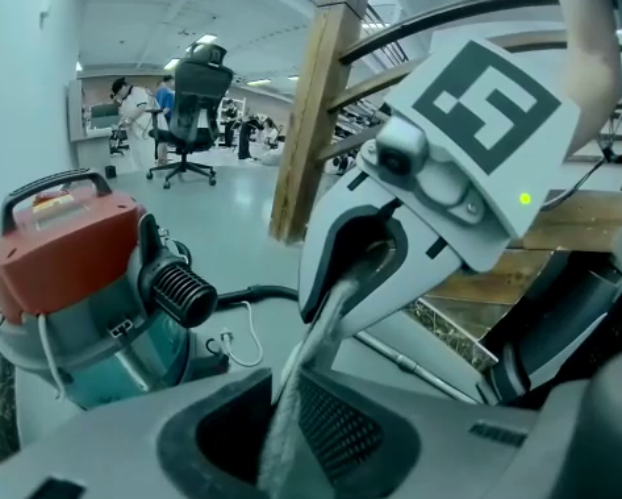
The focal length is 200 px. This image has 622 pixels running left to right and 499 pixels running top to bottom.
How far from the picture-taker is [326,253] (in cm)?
13.8

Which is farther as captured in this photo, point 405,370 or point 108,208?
point 405,370

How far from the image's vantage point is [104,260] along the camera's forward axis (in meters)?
0.130

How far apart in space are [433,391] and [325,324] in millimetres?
710

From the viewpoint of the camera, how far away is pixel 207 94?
1.242 metres

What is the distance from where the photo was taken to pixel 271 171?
2.839 m

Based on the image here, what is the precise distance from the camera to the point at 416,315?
808 mm

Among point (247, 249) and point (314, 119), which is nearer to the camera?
point (314, 119)

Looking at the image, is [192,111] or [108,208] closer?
[108,208]

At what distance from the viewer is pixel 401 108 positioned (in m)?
0.092

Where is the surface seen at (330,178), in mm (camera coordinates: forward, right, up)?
(3563, 369, 1280)

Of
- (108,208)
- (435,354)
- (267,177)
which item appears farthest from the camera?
(267,177)

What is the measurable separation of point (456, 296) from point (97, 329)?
39.05 inches

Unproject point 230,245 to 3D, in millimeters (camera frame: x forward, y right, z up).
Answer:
(919, -388, 25)

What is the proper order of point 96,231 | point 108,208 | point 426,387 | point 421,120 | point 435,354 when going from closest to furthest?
point 421,120, point 96,231, point 108,208, point 426,387, point 435,354

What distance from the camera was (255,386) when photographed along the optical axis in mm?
75

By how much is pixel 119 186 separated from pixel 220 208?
108.1cm

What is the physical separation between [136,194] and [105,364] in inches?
64.17

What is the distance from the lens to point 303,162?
0.852 meters

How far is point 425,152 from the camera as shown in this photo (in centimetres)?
9.4

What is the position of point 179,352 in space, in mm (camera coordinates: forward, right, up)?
(301, -252, -197)

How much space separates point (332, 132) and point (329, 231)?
878 mm

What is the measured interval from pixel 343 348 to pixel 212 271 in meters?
0.568
